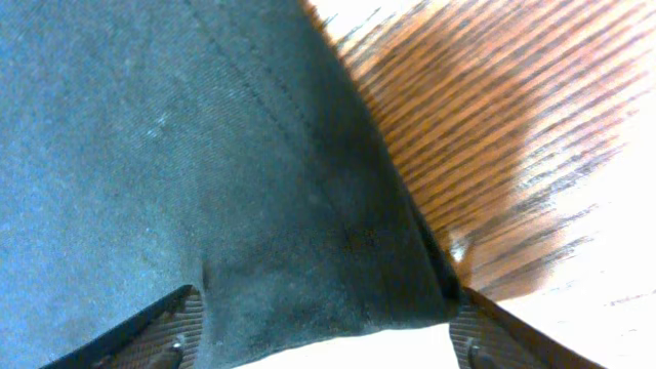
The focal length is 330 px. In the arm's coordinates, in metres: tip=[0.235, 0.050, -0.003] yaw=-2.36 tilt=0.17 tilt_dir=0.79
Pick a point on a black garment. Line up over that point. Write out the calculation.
Black garment: pixel (197, 170)
Where the gripper would land: (329, 284)
Gap right in the image ≈ -0.040 m
Gap up in the image ≈ 0.034 m
Image right, in the arm's axes = (cos(yaw), sin(yaw)) = (cos(-2.36), sin(-2.36)) = (-0.710, -0.704)
Image up, in the arm's axes = (-sin(yaw), cos(yaw)) = (0.704, -0.710)
Move = gap right × image right + gap up × image up = -0.040 × (-0.710, -0.704) + 0.034 × (0.704, -0.710) = (0.052, 0.004) m
Goal = tip + move = (0.235, 0.050) + (0.052, 0.004) = (0.287, 0.054) m
Length of the move = √(0.052² + 0.004²) = 0.052 m
Lined up before the move (within 0.02 m)? 0.052 ≥ 0.02, so no
